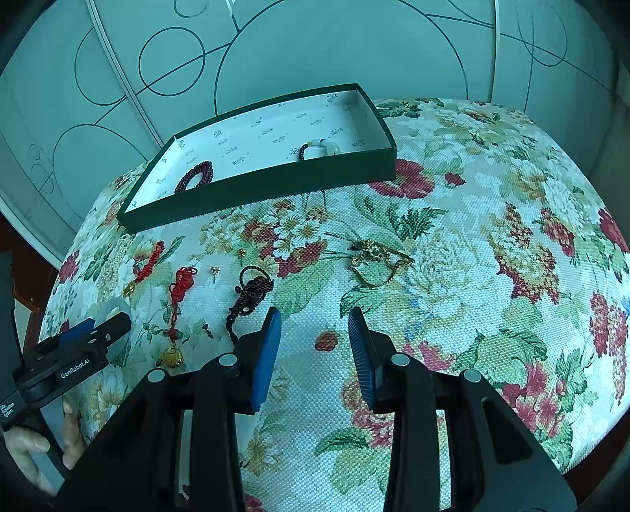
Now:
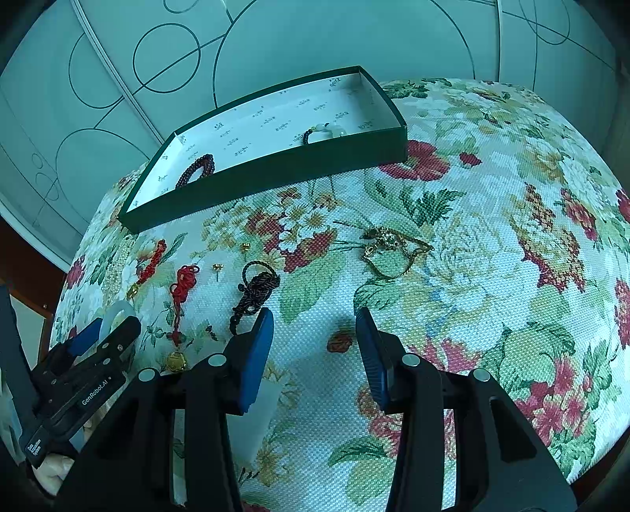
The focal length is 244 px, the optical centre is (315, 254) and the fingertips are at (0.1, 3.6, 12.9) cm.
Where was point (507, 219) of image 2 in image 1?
[485, 236]
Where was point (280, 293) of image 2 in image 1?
[273, 296]
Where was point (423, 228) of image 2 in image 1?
[406, 242]
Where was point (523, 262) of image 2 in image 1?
[498, 275]
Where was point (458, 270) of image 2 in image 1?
[436, 281]
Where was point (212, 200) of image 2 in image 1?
[210, 206]
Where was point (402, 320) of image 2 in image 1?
[383, 323]
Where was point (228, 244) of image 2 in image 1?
[225, 249]
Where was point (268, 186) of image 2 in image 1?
[265, 196]
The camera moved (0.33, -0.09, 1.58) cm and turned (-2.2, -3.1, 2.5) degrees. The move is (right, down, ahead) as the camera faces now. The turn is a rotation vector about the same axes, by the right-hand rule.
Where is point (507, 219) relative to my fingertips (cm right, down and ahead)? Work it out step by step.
Match in image 1: (485, 236)
Lens distortion: too large to triangulate
Depth ≈ 13.3 cm
Right of the camera ≈ 13.8 cm
Down from the camera ≈ -2.5 cm
From the fingertips = (right, down, depth) - fingertips = (13.8, -2.5, 13.3) - (0.1, 3.6, 12.9) = (13.7, -6.1, 0.4) cm
If I closed now, would that point be between the fingertips? no
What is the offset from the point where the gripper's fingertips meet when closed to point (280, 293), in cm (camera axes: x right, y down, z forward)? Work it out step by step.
Match in image 1: (273, 296)
Lens distortion: small
Corrected for the turn = (273, 296) rotated by (2.2, 3.1, -2.5) degrees = (288, 288)
Parallax in x = 288 - 280 = 8 px, too small to triangulate
Depth ≈ 15.3 cm
Right of the camera = (x - centre x) × depth / focal length = (280 - 315) × 15.3 / 244 = -2.2 cm
Down from the camera = (y - centre y) × depth / focal length = (293 - 254) × 15.3 / 244 = 2.4 cm
From the fingertips = (right, down, depth) - fingertips = (-2.2, 2.4, 15.3) - (0.1, 3.6, 12.9) = (-2.3, -1.2, 2.4) cm
If I closed now, would that point be between the fingertips? no
